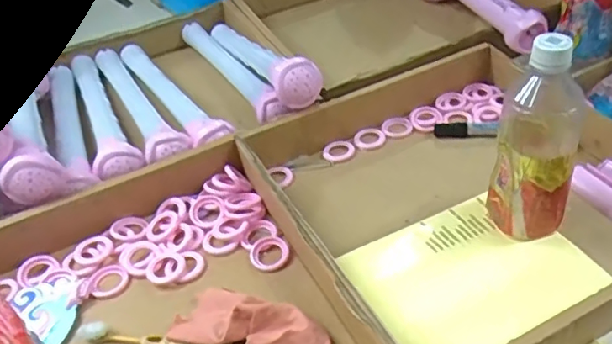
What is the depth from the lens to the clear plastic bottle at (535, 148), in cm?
50.3
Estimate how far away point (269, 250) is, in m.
0.548
